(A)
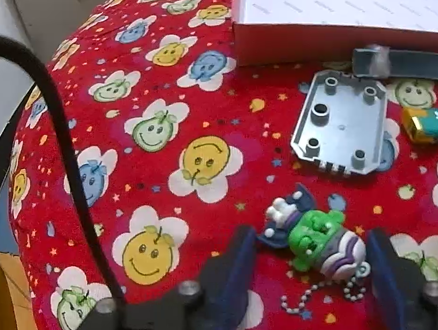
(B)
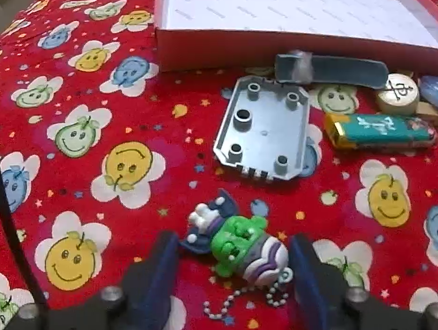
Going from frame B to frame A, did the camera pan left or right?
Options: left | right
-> left
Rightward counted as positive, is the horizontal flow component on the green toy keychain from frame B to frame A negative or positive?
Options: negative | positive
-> positive
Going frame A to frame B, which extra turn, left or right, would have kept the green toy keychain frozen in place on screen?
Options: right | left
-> left
